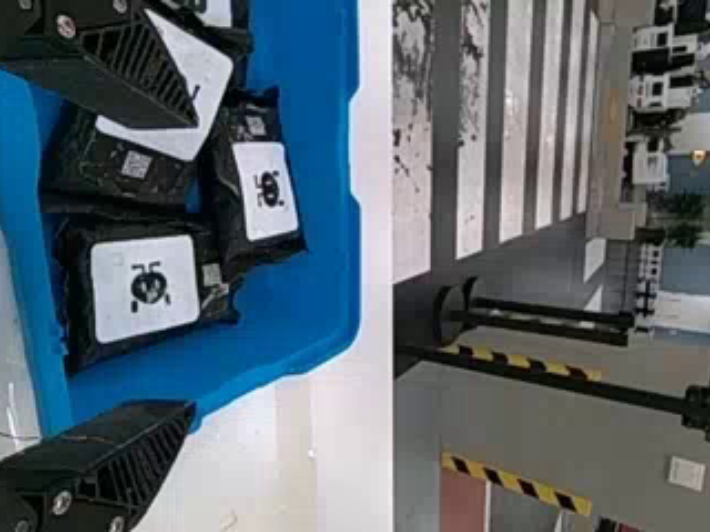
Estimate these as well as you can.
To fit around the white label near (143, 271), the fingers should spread 2.4 inches.
